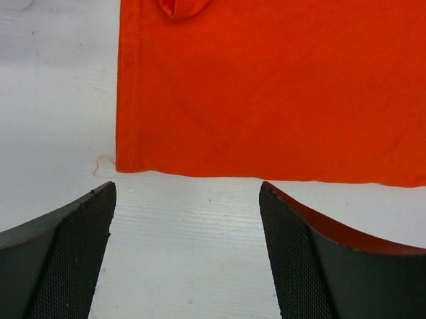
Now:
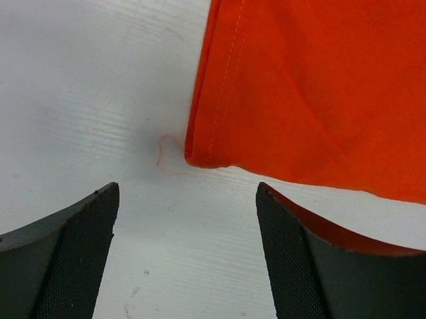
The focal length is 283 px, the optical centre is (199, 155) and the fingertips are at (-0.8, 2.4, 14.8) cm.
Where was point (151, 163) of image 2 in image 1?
[93, 176]
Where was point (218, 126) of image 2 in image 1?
[133, 143]
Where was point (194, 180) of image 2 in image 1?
[125, 185]
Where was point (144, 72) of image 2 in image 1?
[82, 116]
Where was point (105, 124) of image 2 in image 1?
[59, 152]
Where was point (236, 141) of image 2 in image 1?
[147, 151]
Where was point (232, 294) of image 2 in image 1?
[177, 283]
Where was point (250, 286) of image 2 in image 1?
[189, 273]
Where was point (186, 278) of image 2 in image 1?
[136, 272]
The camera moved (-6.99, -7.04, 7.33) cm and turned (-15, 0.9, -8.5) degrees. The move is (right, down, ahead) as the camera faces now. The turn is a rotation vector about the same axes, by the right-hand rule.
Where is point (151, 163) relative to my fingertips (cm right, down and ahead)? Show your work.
Match in image 1: (93, 176)
Lens distortion: small
Corrected for the turn = (93, 176) rotated by (15, -0.9, 8.5) degrees = (89, 85)
Disparity in y = 85 - 163 = -78 px
Pixels from centre = 85 - 155 = -70 px
Depth = (focal length * move down - pixels from centre * move ahead) / disparity = (283 * (-7.04) - (-70) * 7.33) / (-78) = (-1992.32 - (-513.1)) / (-78) = -1479.22 / (-78) = 19.0 cm
Right of the camera = (x - centre x) * depth / focal length = (151 - 199) * 19.0 / 283 = -3.2 cm
Down from the camera = (y - centre y) * depth / focal length = (163 - 155) * 19.0 / 283 = 0.5 cm
From the fingertips = (right, down, depth) - fingertips = (-3.2, 0.5, 19.0) - (-0.8, 2.4, 14.8) = (-2.4, -1.9, 4.2) cm
If I closed now, would that point be between the fingertips? no
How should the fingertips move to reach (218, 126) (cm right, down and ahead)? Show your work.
Match in image 1: (133, 143)
Lens distortion: small
Corrected for the turn = (133, 143) rotated by (15, -0.9, 8.5) degrees = (133, 55)
Disparity in x = 133 - 218 = -85 px
Pixels from centre = 133 - 199 = -66 px
Depth = (focal length * move right - pixels from centre * move ahead) / disparity = (283 * (-6.99) - (-66) * 7.33) / (-85) = (-1978.17 - (-483.78)) / (-85) = -1494.39 / (-85) = 17.6 cm
Right of the camera = (x - centre x) * depth / focal length = (218 - 199) * 17.6 / 283 = 1.2 cm
Down from the camera = (y - centre y) * depth / focal length = (126 - 155) * 17.6 / 283 = -1.8 cm
From the fingertips = (right, down, depth) - fingertips = (1.2, -1.8, 17.6) - (-0.8, 2.4, 14.8) = (2.0, -4.2, 2.8) cm
If I closed now, would that point be between the fingertips? no
